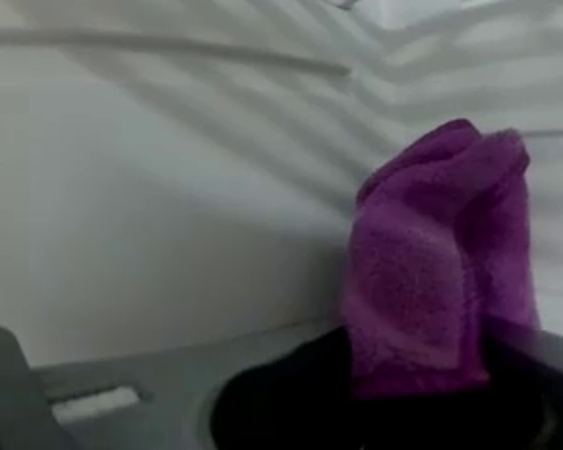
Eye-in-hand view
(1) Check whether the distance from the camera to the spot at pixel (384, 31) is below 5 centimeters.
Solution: No
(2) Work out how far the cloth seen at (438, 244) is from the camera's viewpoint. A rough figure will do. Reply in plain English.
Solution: The z-distance from the camera to the cloth seen at (438, 244) is 8 centimeters.
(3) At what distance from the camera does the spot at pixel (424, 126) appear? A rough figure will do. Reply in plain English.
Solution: Seen from the camera, the spot at pixel (424, 126) lies at a depth of 11 centimeters.
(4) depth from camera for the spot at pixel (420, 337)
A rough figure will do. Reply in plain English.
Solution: From the viewpoint of this photo, the spot at pixel (420, 337) is 8 centimeters away.
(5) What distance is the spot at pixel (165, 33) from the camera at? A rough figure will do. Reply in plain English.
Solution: The distance from the camera to the spot at pixel (165, 33) is 8 centimeters.
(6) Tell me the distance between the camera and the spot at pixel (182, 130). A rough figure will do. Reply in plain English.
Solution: The spot at pixel (182, 130) appears at a camera distance of 9 centimeters.
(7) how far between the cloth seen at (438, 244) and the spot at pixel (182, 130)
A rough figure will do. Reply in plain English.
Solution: Between the cloth seen at (438, 244) and the spot at pixel (182, 130), the distance is 8 centimeters.
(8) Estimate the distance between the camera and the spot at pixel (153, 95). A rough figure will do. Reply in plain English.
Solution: The spot at pixel (153, 95) sits 8 centimeters from the camera.
